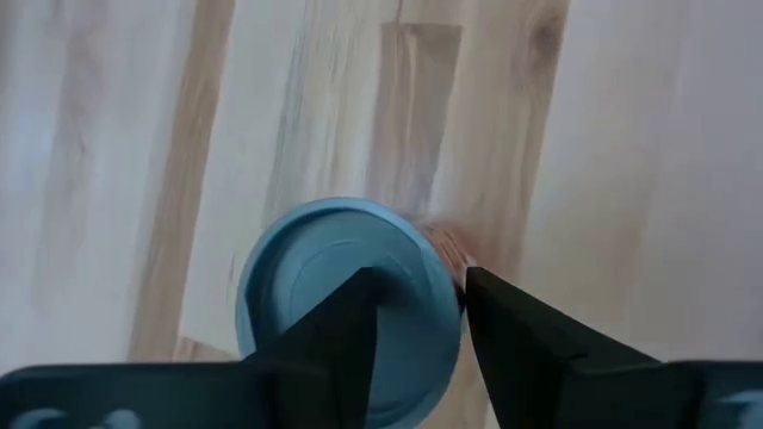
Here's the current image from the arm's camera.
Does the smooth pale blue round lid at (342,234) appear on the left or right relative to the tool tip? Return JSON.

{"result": "left"}

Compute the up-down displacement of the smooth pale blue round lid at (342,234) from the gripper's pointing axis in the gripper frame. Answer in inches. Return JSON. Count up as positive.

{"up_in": 0.5}

